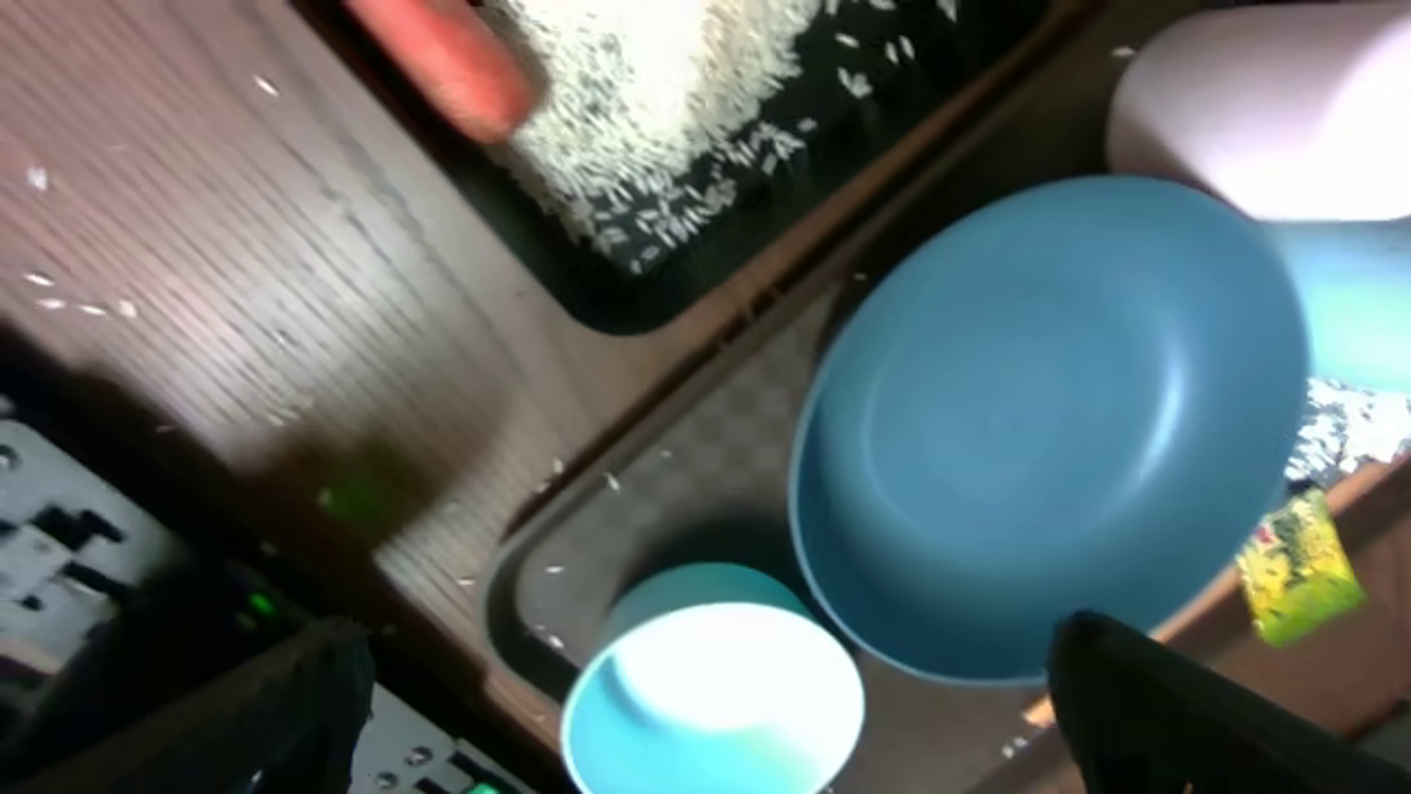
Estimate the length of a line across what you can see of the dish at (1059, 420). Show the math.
True size ≈ 20.2 cm
Edges: (796, 554), (1299, 302)
Apparent size = √((1299 - 796)² + (554 - 302)²) = 563 px
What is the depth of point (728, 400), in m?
0.283
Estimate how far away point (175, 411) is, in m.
0.257
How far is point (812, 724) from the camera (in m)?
0.311
